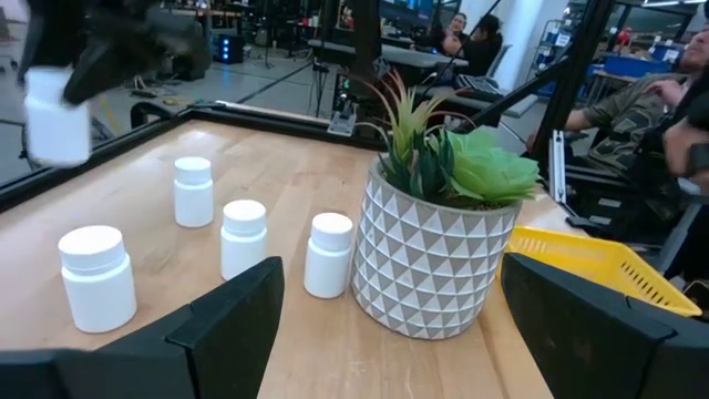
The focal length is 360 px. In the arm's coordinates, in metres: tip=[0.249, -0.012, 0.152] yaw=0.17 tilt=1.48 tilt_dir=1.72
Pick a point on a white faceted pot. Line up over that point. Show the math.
White faceted pot: at (429, 247)
Going straight down, the gripper lands: below the image
Error right in the image ≈ 0.055 m
Error up in the image ≈ 0.134 m
Image right, in the arm's axes = (cos(yaw), sin(yaw)) = (cos(0.17), sin(0.17)) = (0.986, 0.169)
Image up, in the arm's axes = (-sin(yaw), cos(yaw)) = (-0.169, 0.986)
Move = error right × image right + error up × image up = 0.055 × (0.986, 0.169) + 0.134 × (-0.169, 0.986) = (0.032, 0.141) m
New position = tip + move = (0.249, -0.012) + (0.032, 0.141) = (0.281, 0.129) m
Length of the move = √(0.032² + 0.141²) = 0.145 m
Lined up before moving (within 0.02 m)? 0.145 ≥ 0.02, so no
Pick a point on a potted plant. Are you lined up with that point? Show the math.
Potted plant: at (449, 184)
Going straight down, the gripper lands: below the image
Error right in the image ≈ 0.060 m
Error up in the image ≈ 0.145 m
Image right, in the arm's axes = (cos(yaw), sin(yaw)) = (cos(0.17), sin(0.17)) = (0.986, 0.169)
Image up, in the arm's axes = (-sin(yaw), cos(yaw)) = (-0.169, 0.986)
Move = error right × image right + error up × image up = 0.060 × (0.986, 0.169) + 0.145 × (-0.169, 0.986) = (0.035, 0.153) m
New position = tip + move = (0.249, -0.012) + (0.035, 0.153) = (0.284, 0.141) m
Length of the move = √(0.035² + 0.153²) = 0.157 m
Lined up (within 0.02 m)? 0.157 ≥ 0.02, so no
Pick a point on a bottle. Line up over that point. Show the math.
Bottle: at (96, 270)
Going straight down, the gripper lands: below the image
Error right in the image ≈ -0.169 m
Error up in the image ≈ 0.106 m
Image right, in the arm's axes = (cos(yaw), sin(yaw)) = (cos(0.17), sin(0.17)) = (0.986, 0.169)
Image up, in the arm's axes = (-sin(yaw), cos(yaw)) = (-0.169, 0.986)
Move = error right × image right + error up × image up = -0.169 × (0.986, 0.169) + 0.106 × (-0.169, 0.986) = (-0.185, 0.076) m
New position = tip + move = (0.249, -0.012) + (-0.185, 0.076) = (0.064, 0.064) m
Length of the move = √((-0.185)² + 0.076²) = 0.200 m
Lined up before moving (within 0.02 m)? 0.200 ≥ 0.02, so no
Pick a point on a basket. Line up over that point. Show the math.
Basket: at (602, 261)
Going straight down, the gripper lands: below the image
Error right in the image ≈ 0.284 m
Error up in the image ≈ 0.236 m
Image right, in the arm's axes = (cos(yaw), sin(yaw)) = (cos(0.17), sin(0.17)) = (0.986, 0.169)
Image up, in the arm's axes = (-sin(yaw), cos(yaw)) = (-0.169, 0.986)
Move = error right × image right + error up × image up = 0.284 × (0.986, 0.169) + 0.236 × (-0.169, 0.986) = (0.240, 0.281) m
New position = tip + move = (0.249, -0.012) + (0.240, 0.281) = (0.489, 0.269) m
Length of the move = √(0.240² + 0.281²) = 0.370 m
Lined up before moving (within 0.02 m)? 0.370 ≥ 0.02, so no
